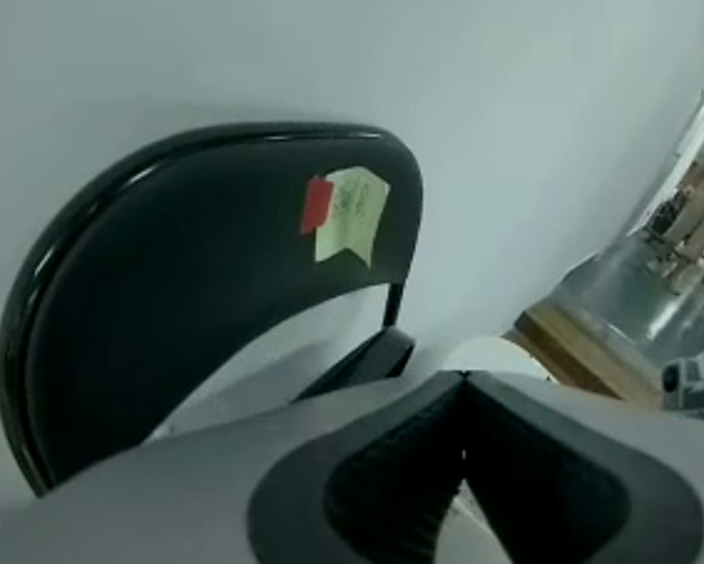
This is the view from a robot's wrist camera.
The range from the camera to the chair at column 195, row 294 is 236 millimeters.
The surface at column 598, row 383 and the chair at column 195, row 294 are 1816 millimeters apart.
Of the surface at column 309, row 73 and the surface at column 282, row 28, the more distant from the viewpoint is the surface at column 309, row 73.
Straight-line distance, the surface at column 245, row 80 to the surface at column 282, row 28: 48 millimeters.
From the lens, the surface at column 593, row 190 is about 1113 millimeters away.
